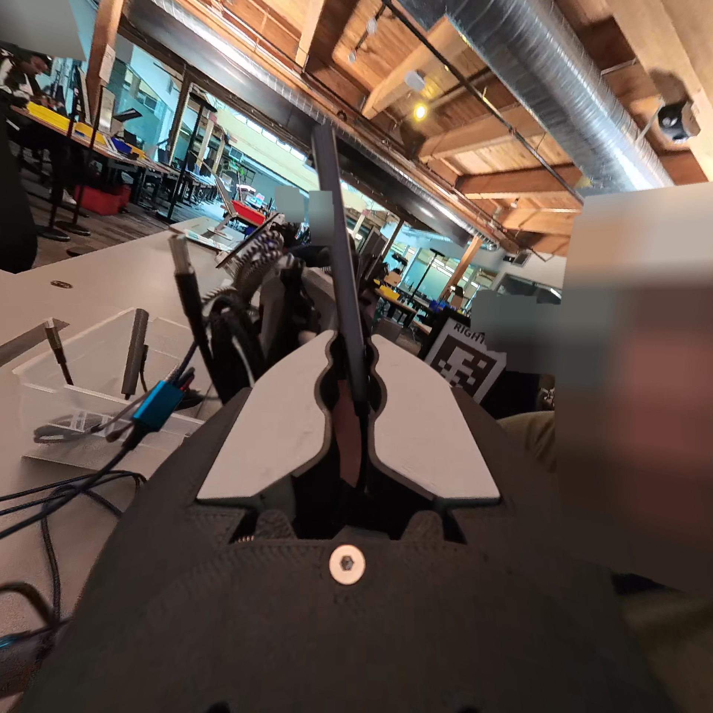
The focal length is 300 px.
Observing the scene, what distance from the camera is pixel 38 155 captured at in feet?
10.95

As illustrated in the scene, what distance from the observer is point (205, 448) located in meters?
0.07

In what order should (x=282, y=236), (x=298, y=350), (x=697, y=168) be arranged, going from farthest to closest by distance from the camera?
(x=697, y=168) → (x=282, y=236) → (x=298, y=350)

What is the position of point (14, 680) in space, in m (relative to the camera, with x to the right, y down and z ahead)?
(-0.205, 0.193, 0.179)

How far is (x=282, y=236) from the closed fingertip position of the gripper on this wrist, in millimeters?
89

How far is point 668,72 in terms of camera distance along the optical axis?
1.88 meters

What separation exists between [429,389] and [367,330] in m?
0.14

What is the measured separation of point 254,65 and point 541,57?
4483 mm

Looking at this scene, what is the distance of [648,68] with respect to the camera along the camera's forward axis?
1914mm

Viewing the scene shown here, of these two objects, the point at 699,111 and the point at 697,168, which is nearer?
the point at 699,111

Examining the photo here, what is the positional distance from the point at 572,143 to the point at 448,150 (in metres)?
2.80

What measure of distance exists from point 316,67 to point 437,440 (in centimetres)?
677.7

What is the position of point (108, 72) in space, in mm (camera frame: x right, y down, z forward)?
(-3589, -4099, 4325)

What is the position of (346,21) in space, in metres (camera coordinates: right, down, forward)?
(-0.129, -4.237, 3.786)

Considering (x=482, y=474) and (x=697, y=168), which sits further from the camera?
(x=697, y=168)

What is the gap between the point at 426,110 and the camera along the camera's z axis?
186.30 inches

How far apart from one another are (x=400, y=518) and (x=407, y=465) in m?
0.01

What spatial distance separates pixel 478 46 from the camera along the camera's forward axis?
6.593ft

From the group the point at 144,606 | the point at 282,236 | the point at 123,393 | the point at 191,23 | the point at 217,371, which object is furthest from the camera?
the point at 191,23

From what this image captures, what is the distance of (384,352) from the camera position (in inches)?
4.38

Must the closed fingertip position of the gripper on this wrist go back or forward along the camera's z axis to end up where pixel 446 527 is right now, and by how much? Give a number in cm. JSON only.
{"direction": "back", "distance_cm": 8.2}

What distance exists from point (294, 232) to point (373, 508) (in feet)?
1.31

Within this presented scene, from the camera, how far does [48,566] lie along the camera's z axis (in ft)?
0.77

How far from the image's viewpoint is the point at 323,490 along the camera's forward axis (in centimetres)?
7.2

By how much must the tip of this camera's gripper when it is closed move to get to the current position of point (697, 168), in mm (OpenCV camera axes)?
(3055, -1673, 2532)

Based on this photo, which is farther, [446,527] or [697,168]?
[697,168]

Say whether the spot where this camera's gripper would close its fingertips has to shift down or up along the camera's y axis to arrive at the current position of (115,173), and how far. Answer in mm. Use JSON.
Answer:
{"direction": "up", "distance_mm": 2251}
